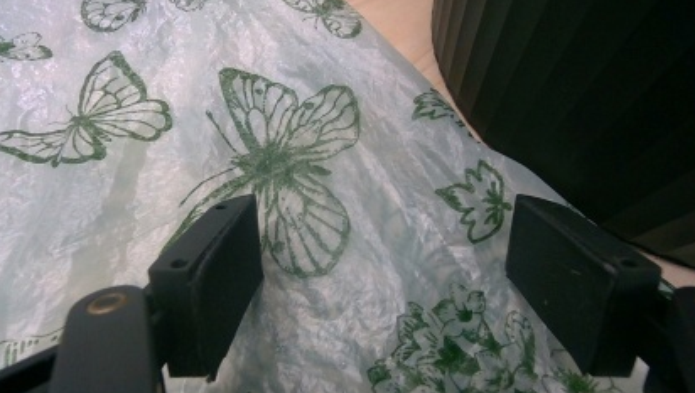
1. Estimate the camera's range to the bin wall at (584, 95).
Around 9.1 cm
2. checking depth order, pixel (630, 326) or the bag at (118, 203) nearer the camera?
Pixel (630, 326)
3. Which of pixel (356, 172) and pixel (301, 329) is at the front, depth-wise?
Pixel (301, 329)
